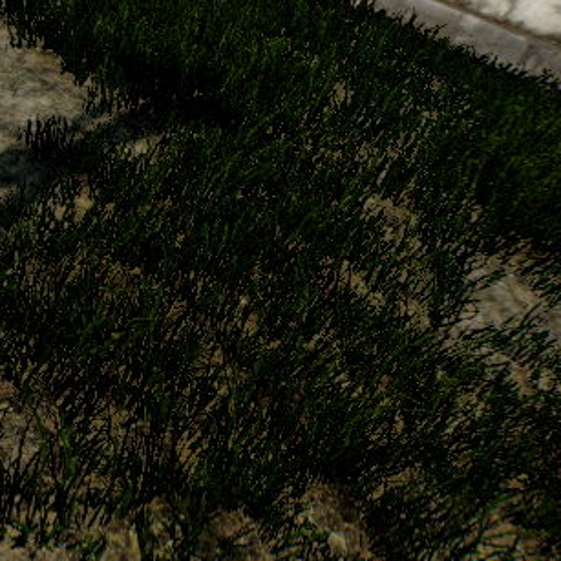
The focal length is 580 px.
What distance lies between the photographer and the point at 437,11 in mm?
10306

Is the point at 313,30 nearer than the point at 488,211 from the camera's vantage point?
No

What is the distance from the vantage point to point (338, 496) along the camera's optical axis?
3315 mm

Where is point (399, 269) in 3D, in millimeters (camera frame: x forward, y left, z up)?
(4731, -854, 126)

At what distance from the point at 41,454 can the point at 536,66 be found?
35.2ft

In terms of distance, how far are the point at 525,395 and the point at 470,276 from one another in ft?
4.54

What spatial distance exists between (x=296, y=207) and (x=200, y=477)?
2247mm

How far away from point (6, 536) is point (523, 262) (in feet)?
15.6

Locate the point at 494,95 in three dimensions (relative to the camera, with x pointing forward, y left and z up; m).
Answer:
(9.51, -3.21, 2.93)

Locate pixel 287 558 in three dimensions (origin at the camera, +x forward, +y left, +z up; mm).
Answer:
(2865, 5, -1209)

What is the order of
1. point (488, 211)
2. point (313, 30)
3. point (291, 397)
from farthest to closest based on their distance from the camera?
point (313, 30)
point (488, 211)
point (291, 397)

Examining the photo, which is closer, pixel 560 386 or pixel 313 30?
pixel 560 386

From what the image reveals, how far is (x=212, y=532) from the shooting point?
286cm

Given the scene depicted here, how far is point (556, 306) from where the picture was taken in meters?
5.66

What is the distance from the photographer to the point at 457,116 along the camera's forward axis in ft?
25.4

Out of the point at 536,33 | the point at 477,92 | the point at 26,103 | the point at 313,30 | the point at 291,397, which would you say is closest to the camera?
the point at 291,397

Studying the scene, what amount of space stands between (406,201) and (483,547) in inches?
137

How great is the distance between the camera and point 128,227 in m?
3.88

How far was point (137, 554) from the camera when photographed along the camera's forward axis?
264 cm

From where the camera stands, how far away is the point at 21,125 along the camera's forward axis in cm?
440

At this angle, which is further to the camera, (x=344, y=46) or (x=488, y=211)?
(x=344, y=46)

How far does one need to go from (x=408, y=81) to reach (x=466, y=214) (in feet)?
14.0

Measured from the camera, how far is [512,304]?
5.40m
